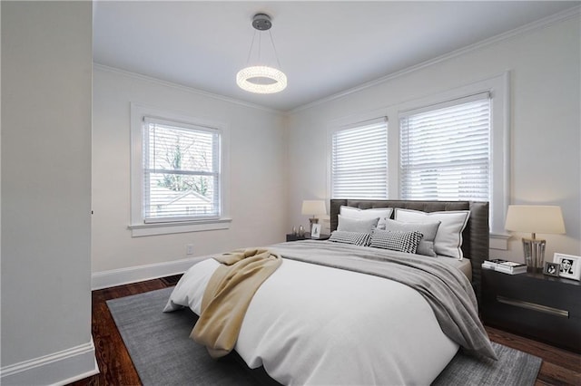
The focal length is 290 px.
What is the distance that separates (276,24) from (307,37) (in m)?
0.36

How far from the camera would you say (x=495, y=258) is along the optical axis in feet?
9.52

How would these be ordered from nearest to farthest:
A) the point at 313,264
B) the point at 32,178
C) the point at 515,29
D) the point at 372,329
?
the point at 372,329
the point at 32,178
the point at 313,264
the point at 515,29

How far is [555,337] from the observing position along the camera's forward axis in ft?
7.08

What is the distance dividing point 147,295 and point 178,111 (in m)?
2.50

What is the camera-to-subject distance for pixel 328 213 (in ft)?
15.0

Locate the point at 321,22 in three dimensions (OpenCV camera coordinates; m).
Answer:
(0.29, -1.57, 2.61)

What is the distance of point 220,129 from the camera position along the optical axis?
4.54m

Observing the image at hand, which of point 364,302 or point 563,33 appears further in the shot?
point 563,33

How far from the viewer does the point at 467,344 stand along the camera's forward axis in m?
1.85

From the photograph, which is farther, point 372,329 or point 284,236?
point 284,236

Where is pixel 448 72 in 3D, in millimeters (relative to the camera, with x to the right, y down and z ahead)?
(1808, -1383, 3258)

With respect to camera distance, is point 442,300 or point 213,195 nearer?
point 442,300

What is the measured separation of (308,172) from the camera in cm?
496

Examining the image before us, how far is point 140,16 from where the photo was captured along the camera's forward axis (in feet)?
8.33

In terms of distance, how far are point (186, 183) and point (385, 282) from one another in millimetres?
3327

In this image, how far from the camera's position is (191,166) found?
4.26m

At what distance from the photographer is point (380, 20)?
2.60 m

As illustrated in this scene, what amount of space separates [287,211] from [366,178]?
1820 millimetres

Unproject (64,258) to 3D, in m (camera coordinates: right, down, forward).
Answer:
(-1.40, 0.41, 1.76)

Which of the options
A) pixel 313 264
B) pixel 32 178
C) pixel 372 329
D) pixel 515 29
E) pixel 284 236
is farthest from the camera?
pixel 284 236

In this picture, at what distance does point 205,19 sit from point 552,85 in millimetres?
3202

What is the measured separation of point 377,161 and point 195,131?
2704mm
